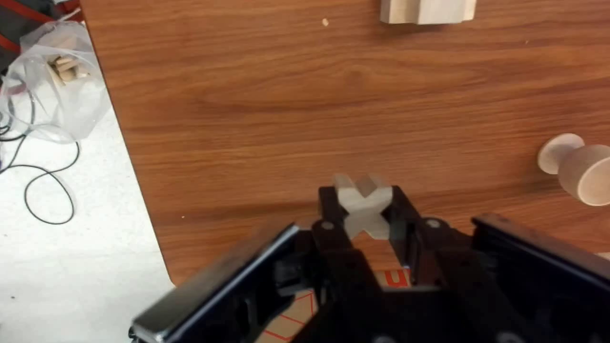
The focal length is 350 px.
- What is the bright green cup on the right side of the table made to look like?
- It isn't green; it's cream or off-white.
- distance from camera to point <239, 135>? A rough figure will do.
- 32 centimetres.
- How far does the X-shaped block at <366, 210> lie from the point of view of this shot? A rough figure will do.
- 16 centimetres.
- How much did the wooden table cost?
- Can't tell from the photo.
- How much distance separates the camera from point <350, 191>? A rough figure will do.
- 16 centimetres.
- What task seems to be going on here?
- A gripper is handling small light-coloured blocks, perhaps to assemble them.
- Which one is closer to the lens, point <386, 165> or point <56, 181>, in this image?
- Point <386, 165>.
